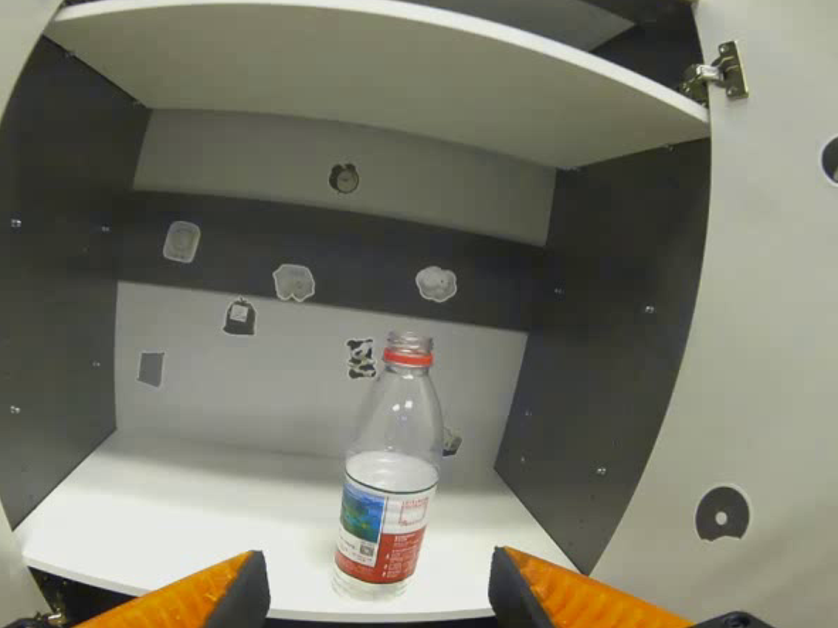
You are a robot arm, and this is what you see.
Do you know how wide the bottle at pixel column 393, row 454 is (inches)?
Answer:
approx. 2.3 in
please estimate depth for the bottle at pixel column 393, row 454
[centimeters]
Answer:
approx. 26.0 cm
